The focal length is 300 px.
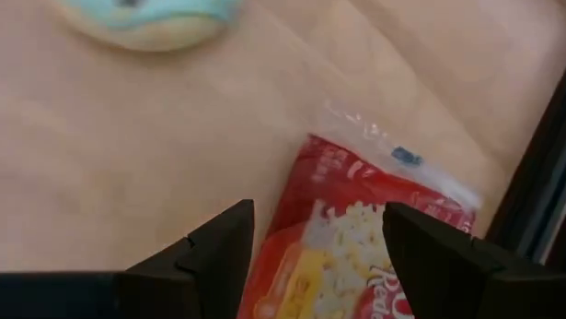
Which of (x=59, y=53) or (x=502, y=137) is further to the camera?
(x=502, y=137)

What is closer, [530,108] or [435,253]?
[435,253]

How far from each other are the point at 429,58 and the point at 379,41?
0.035 m

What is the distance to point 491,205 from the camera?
187mm

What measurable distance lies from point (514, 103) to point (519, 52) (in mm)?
35

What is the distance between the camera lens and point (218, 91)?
13.8 cm

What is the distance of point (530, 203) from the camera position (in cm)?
17.9

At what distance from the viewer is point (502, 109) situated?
0.189 meters

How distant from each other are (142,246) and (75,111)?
2.46 inches

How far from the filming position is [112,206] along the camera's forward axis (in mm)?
125

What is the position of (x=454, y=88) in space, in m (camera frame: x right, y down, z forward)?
(0.105, -0.043, 0.178)

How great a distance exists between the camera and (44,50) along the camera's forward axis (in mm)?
118

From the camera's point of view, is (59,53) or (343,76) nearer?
(59,53)

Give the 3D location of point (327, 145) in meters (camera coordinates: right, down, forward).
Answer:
(0.023, -0.007, 0.152)

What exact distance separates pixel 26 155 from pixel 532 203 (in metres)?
0.265

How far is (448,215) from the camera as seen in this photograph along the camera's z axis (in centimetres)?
17.3

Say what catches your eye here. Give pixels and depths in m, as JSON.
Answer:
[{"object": "red noodle packet", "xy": [361, 242], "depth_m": 0.159}, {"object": "pale-blue iced donut", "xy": [148, 16], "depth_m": 0.129}]

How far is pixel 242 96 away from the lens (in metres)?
0.141
